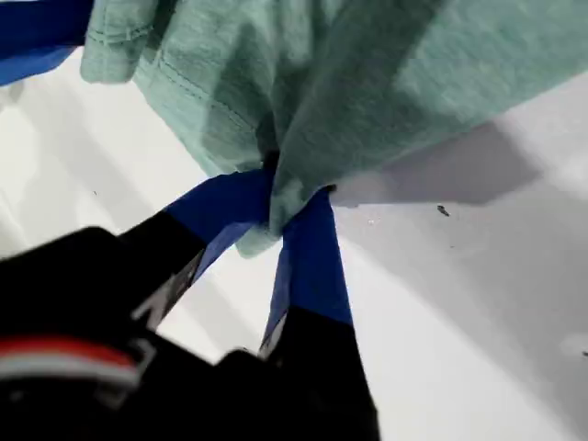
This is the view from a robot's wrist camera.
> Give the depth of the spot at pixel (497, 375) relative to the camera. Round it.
Roughly 16 centimeters
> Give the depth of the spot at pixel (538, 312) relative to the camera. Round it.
Roughly 14 centimeters
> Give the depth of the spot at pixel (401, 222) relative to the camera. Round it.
Roughly 15 centimeters
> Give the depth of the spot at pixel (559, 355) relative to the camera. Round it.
Roughly 14 centimeters
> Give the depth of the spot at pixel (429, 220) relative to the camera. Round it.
Roughly 14 centimeters
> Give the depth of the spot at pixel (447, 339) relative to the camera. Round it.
Roughly 16 centimeters
